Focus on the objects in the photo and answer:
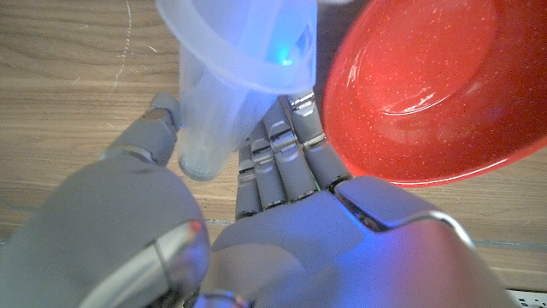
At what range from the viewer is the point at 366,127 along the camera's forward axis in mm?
179

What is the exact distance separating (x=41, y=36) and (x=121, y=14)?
0.082 m

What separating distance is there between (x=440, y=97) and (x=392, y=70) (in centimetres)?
5.2

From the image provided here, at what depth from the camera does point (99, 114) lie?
0.702 ft

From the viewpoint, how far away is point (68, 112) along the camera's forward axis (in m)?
0.216

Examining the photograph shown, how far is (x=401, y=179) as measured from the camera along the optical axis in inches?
6.65

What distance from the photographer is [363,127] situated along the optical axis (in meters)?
0.178

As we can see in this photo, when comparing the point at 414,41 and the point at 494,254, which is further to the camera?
the point at 494,254

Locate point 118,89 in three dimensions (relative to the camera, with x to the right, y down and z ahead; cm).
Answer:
(-15.1, -6.3, 19.1)

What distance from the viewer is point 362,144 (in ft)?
0.573

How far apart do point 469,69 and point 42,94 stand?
1.322 feet

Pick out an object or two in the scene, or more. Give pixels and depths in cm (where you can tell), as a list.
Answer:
- barrel [231,77]
- bowl [426,85]: 16.2 cm

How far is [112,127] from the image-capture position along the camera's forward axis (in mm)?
226

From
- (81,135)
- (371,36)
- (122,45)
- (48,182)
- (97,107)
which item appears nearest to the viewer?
(371,36)

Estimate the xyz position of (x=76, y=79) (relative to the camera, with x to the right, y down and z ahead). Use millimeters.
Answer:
(-190, -71, 188)

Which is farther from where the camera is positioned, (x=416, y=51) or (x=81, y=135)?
(x=81, y=135)

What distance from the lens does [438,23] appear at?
0.441 feet

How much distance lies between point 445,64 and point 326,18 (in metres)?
0.102
